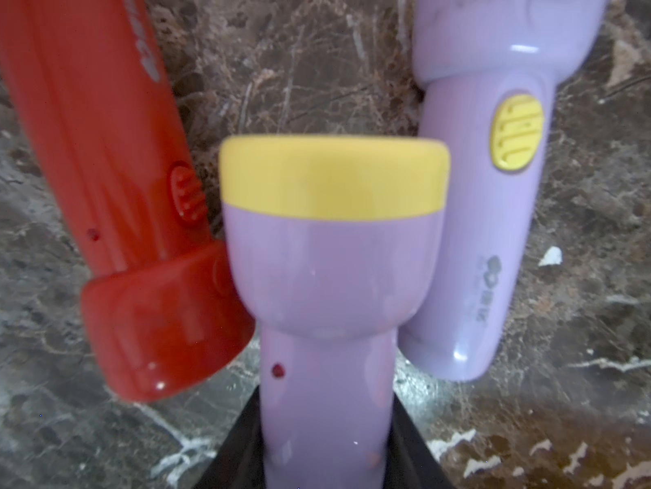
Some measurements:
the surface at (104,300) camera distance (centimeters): 7.2
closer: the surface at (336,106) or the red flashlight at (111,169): red flashlight at (111,169)
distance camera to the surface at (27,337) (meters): 0.112
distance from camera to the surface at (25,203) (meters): 0.101
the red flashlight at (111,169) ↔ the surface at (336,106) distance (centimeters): 7.3
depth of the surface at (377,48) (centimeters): 9.8
